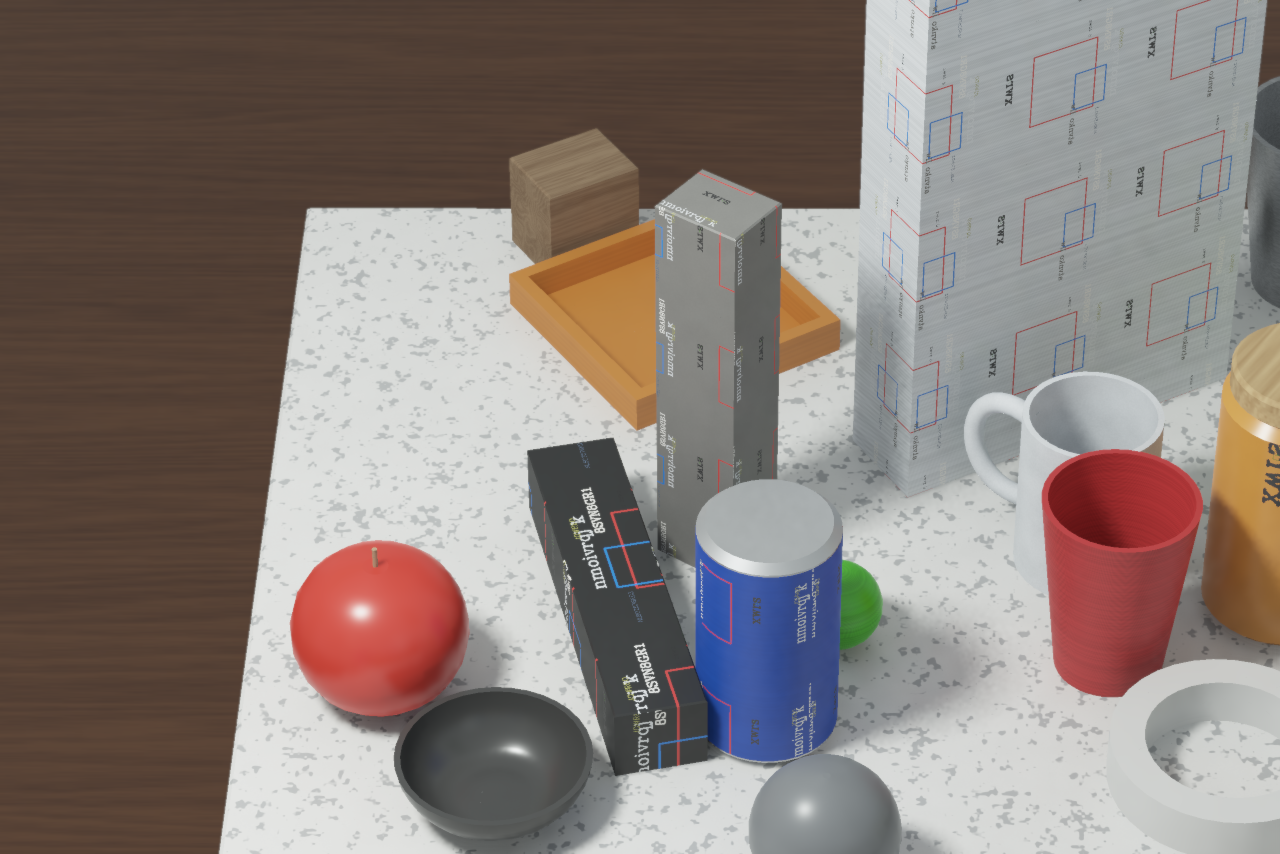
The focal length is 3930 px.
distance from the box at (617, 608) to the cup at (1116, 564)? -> approximately 0.8 feet
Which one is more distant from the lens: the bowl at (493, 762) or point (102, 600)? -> point (102, 600)
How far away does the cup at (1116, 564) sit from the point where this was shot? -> approximately 5.8 feet
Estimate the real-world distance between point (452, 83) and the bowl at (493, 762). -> approximately 5.6 feet
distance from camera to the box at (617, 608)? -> approximately 6.0 feet
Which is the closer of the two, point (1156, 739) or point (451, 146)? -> point (1156, 739)
